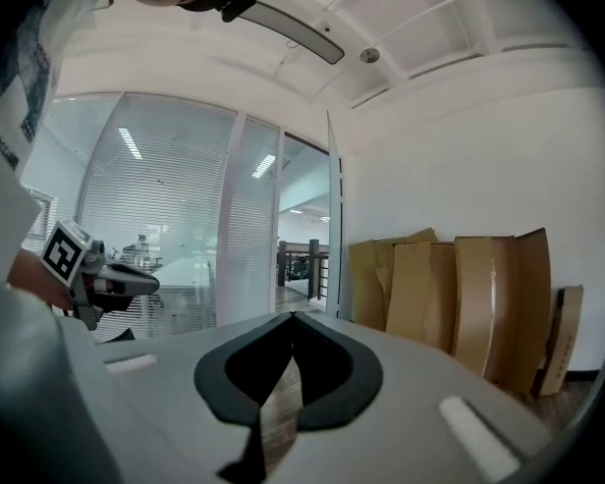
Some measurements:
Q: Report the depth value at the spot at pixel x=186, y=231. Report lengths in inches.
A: ~35.6in.
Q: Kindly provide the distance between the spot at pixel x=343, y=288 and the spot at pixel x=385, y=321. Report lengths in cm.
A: ~65.4cm.
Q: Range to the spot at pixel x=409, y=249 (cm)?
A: ~113.1cm.
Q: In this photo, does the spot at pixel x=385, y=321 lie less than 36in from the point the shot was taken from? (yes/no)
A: No.
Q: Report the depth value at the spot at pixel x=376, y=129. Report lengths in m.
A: ~1.672m.
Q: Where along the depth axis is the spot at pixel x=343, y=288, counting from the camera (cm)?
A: ~180.0cm.
